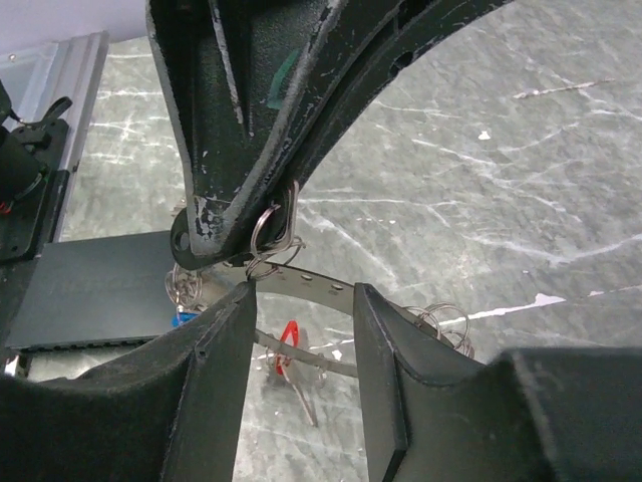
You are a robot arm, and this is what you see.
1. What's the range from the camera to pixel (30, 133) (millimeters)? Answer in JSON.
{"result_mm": 512}
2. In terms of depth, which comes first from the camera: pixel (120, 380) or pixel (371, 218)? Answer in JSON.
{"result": "pixel (120, 380)"}
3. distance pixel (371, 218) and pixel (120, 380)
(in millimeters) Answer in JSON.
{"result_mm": 337}
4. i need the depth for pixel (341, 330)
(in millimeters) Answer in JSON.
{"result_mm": 340}
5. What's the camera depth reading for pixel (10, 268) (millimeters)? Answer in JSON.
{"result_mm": 419}
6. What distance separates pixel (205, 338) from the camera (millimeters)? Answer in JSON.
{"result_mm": 95}
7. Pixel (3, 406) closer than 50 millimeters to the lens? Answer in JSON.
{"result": true}
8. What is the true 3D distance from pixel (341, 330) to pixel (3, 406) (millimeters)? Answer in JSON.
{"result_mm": 311}
